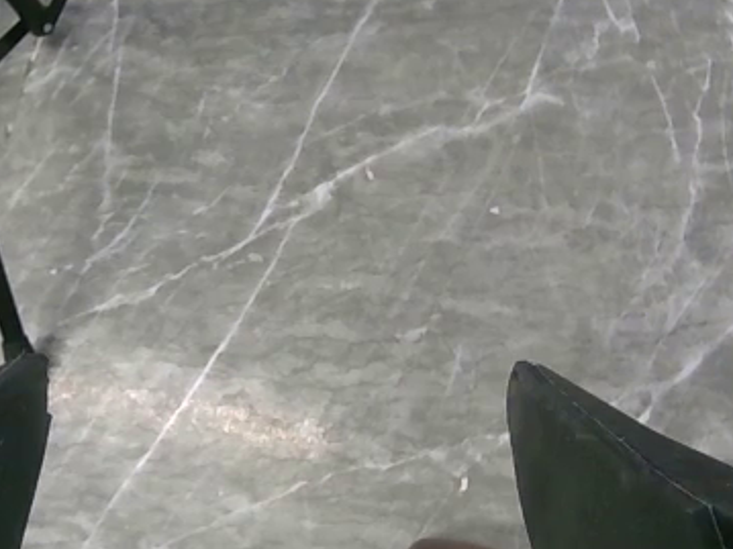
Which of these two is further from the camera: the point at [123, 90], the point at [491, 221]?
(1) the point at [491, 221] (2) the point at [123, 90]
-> 2
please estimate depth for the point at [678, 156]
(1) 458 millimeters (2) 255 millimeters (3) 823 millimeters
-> 1
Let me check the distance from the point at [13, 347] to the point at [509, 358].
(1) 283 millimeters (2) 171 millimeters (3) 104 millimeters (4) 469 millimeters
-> 1
